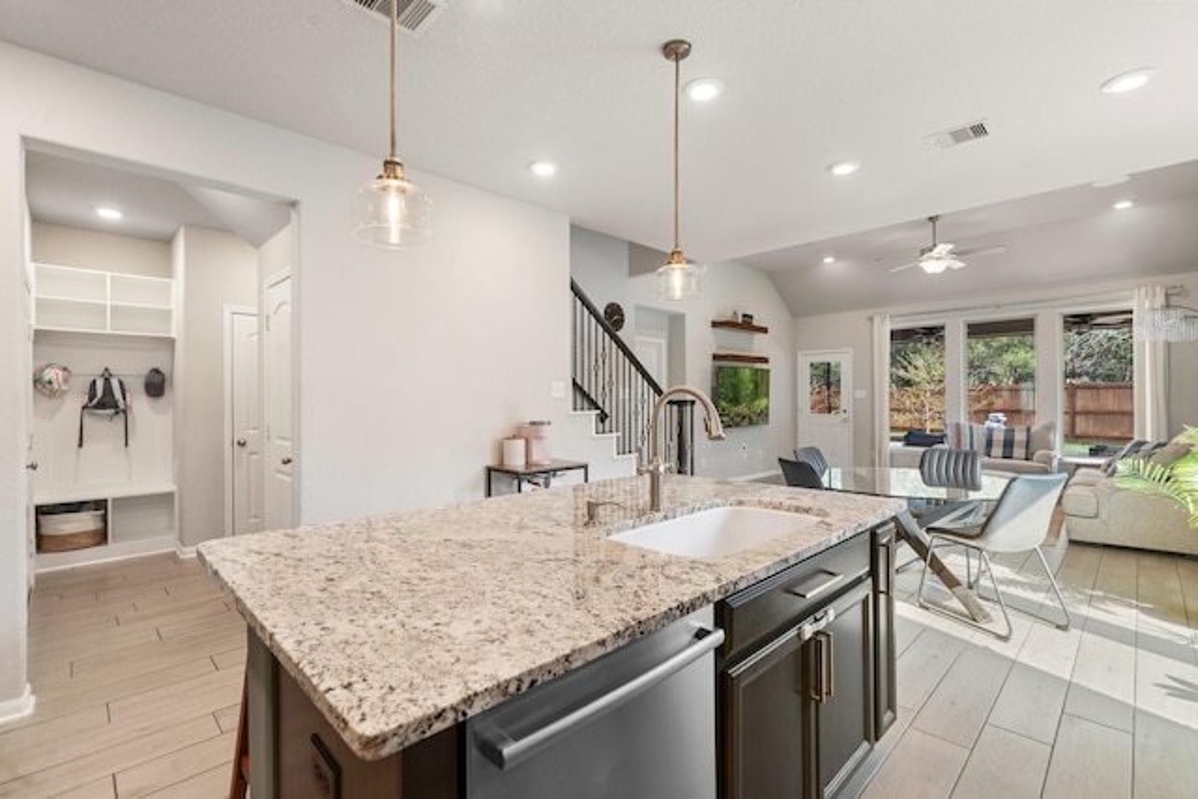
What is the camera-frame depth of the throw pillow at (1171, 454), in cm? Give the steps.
Edge pixels: (1155, 464), (1186, 443)
Physical size parallel to the image plane ~ 29.7 cm
Apparent size = sqrt((1186 - 1155)**2 + (464 - 443)**2) = 37 px
Focal length ~ 560 px
Distance from the camera = focal length * physical size / apparent size = 560 * 29.7 / 37 = 449.5 cm
